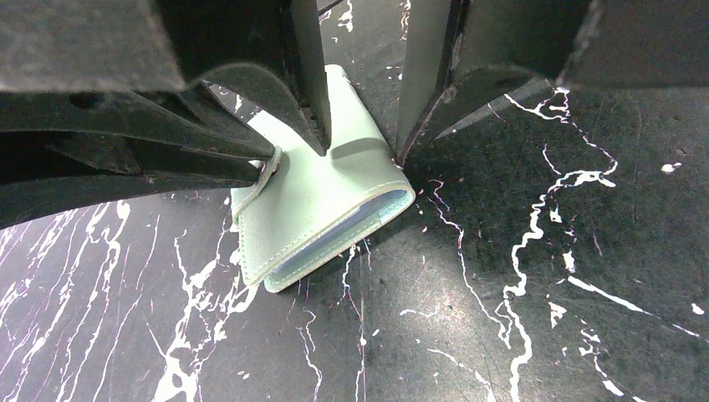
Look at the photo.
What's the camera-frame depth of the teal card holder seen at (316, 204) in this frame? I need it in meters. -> About 0.140 m.
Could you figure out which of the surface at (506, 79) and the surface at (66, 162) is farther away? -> The more distant is the surface at (66, 162).
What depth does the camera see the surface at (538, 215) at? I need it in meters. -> Depth: 0.114 m.
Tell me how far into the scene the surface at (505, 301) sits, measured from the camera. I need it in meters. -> Around 0.106 m.
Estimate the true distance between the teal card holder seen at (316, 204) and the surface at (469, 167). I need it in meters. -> About 0.061 m.
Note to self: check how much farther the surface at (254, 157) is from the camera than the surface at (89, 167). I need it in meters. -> Looks like 0.043 m.
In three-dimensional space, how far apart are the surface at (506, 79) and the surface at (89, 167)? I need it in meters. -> Just about 0.123 m.
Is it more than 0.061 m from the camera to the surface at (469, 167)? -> Yes.
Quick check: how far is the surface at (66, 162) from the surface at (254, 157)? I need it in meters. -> Roughly 0.065 m in a straight line.
